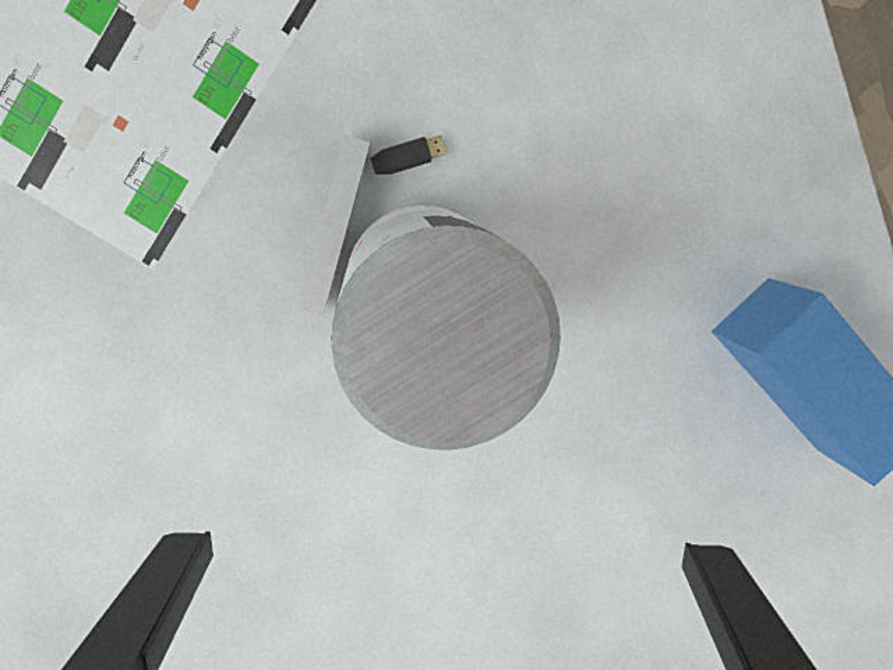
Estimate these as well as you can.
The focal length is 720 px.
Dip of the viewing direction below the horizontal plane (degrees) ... 76
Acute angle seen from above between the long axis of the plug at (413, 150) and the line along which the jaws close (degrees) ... 18
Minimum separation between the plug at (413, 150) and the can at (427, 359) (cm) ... 1.5
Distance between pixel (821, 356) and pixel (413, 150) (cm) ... 19.0
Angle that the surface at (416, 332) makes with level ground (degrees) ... 0
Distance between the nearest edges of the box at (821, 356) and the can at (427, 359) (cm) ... 10.5
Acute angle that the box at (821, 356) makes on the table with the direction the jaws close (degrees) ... 45
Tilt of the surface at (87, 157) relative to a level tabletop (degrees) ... 0
